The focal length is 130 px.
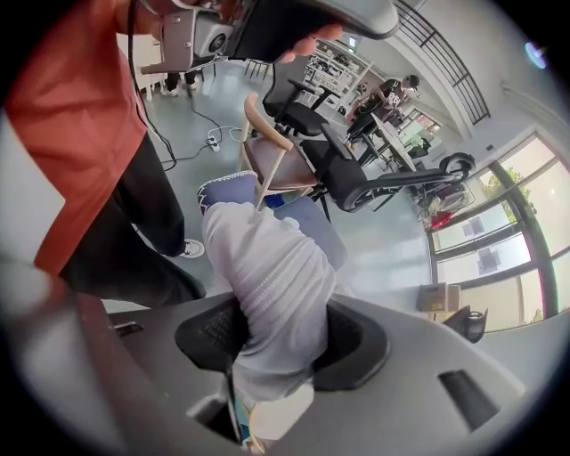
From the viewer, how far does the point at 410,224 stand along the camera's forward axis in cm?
229.8

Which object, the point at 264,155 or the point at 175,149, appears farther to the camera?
the point at 175,149

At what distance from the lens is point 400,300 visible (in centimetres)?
146.2

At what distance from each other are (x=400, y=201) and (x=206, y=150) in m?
3.553

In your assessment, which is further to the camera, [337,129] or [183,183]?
[337,129]

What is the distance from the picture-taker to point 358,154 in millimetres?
2394

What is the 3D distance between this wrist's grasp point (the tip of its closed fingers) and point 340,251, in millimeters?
644

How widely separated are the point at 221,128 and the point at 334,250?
5.420ft

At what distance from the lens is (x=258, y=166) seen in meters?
0.640

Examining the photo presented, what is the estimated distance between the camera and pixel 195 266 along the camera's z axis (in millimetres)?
773

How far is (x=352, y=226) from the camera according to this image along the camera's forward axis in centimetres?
147.7

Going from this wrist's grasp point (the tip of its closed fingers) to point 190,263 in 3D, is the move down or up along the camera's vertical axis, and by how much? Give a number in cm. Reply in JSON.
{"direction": "down", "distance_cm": 19.2}

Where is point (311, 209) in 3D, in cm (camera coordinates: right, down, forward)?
(14.1, -8.8, 70.0)

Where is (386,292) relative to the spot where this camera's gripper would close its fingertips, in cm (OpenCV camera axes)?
(132.2, 80.0, 127.1)

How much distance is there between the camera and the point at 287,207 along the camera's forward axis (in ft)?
2.120

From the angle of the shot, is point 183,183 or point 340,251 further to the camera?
point 183,183

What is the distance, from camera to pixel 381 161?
2.747 metres

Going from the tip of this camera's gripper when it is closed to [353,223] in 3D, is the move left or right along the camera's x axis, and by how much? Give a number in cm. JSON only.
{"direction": "right", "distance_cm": 82.2}

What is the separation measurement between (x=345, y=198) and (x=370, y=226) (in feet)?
3.833

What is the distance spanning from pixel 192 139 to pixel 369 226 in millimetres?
2296

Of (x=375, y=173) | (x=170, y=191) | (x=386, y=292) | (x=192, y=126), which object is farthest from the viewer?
(x=375, y=173)

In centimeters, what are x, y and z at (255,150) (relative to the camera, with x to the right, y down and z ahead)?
(-16.3, -42.2, 67.7)

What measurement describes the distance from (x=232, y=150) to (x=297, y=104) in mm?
808

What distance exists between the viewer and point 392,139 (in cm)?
116.5

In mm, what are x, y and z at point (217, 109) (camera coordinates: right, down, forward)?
(-875, -1524, 1324)

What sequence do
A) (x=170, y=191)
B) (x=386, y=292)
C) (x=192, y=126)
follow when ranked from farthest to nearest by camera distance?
(x=386, y=292) > (x=192, y=126) > (x=170, y=191)

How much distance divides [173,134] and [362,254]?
247.2 centimetres
